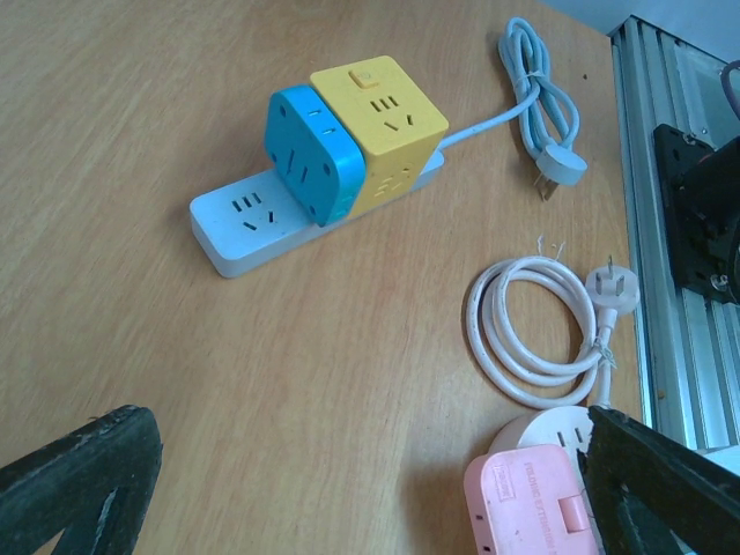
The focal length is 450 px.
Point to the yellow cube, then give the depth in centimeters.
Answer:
[380,121], 23.1 centimeters

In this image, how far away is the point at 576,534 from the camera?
0.682ft

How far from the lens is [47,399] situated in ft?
0.68

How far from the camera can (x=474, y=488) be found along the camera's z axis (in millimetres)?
209

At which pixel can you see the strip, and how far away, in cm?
(245,223), 24.9 cm

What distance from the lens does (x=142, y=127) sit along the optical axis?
287 mm

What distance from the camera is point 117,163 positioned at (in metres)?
0.27

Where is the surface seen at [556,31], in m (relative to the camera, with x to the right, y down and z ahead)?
(0.217, -0.276, 0.511)

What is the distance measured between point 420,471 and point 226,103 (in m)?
0.27

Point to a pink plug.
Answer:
[526, 503]

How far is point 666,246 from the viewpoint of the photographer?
0.40 meters

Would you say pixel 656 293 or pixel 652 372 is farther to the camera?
pixel 656 293

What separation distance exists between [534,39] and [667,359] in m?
0.32

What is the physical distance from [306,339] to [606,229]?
0.28 metres

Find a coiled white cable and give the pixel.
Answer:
(532, 330)

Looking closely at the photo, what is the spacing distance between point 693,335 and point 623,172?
0.16 m

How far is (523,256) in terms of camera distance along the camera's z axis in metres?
0.34

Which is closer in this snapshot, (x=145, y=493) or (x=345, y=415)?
(x=145, y=493)

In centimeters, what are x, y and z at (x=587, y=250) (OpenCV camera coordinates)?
(17.9, -1.9, 36.4)

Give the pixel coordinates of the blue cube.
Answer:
(303, 152)

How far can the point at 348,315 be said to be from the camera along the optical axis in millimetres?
273

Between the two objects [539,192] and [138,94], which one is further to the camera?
[539,192]
